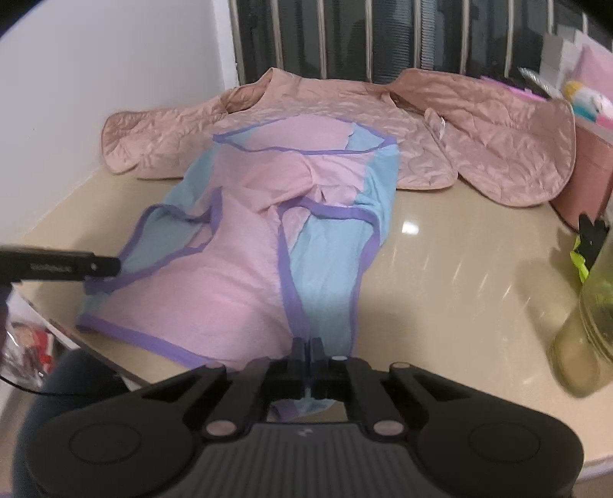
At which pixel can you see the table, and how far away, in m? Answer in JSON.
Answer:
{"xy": [460, 268], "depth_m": 0.218}

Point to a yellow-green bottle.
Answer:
(590, 330)

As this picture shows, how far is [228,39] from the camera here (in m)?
0.704

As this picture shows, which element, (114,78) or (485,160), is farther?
(114,78)

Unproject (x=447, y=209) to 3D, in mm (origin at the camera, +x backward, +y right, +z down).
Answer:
(-278, 152, -73)

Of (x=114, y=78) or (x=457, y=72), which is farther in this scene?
(x=457, y=72)

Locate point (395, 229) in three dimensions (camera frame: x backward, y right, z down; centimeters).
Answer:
(-25.7, 8.2, -4.4)

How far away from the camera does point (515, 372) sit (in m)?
0.148

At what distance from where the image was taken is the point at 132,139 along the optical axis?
530 millimetres

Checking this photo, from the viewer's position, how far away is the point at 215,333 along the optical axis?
0.188 m

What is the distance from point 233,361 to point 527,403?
0.640 feet

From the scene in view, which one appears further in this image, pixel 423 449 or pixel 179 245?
pixel 179 245

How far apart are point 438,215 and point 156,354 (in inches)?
11.29

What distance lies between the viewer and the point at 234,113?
0.618 meters

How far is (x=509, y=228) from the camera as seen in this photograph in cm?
25.4

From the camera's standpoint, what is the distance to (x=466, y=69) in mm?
533

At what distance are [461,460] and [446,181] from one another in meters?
0.328

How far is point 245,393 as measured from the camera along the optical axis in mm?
72

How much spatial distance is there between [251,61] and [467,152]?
746mm
